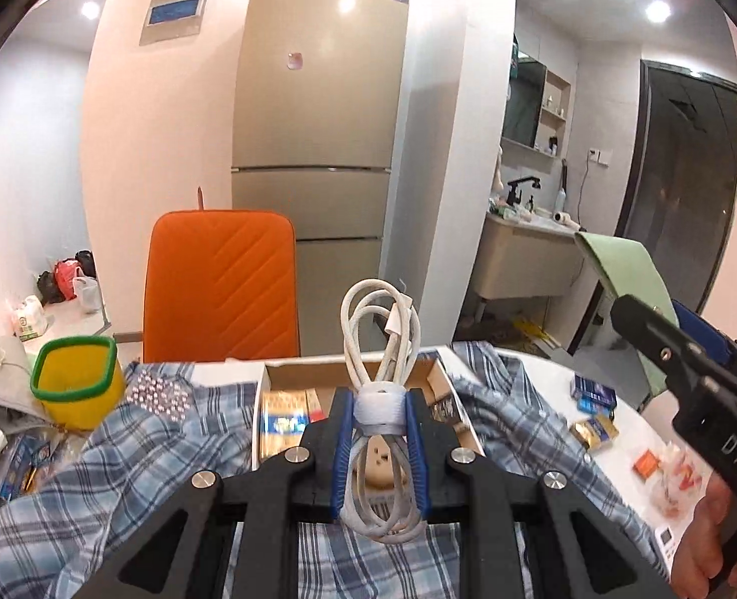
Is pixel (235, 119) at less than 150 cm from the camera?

Yes

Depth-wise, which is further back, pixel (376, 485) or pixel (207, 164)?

Pixel (207, 164)

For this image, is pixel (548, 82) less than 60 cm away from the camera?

No

